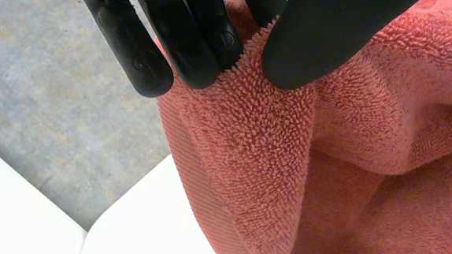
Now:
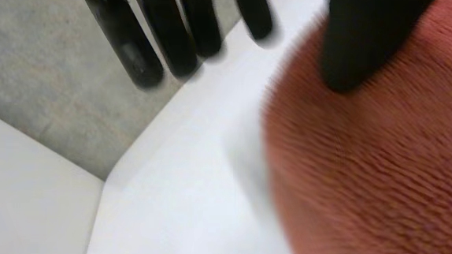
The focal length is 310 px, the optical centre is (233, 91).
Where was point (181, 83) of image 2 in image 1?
[166, 154]
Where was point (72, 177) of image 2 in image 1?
[62, 225]
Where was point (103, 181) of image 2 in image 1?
[87, 231]
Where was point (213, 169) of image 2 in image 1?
[184, 233]
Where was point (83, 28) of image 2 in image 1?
[96, 103]
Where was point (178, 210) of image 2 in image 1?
out of view
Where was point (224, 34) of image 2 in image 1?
hidden
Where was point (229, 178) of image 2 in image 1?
[194, 241]
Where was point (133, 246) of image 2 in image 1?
out of view
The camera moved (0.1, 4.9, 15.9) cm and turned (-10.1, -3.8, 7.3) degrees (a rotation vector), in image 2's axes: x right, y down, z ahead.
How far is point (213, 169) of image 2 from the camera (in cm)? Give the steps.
Match in image 1: (184, 233)
Lens distortion: small
Corrected for the turn = (184, 233) rotated by (10.1, 3.8, -7.3) degrees = (221, 174)
Shift in x = 221 - 213 = 8 px, too small to triangulate
Depth by eye ≈ 31.2 cm
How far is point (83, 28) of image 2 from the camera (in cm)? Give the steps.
Match in image 1: (96, 103)
Lens distortion: small
Corrected for the turn = (96, 103) rotated by (10.1, 3.8, -7.3) degrees = (119, 64)
Shift in x = 119 - 83 = 36 px
Pixels from centre = 119 - 233 = -114 px
Depth = (focal length * move right - pixels from centre * move ahead) / shift = (310 * 0.1 - (-114) * 15.9) / 36 = (31 - (-1812.6)) / 36 = 1843.6 / 36 = 51.2 cm
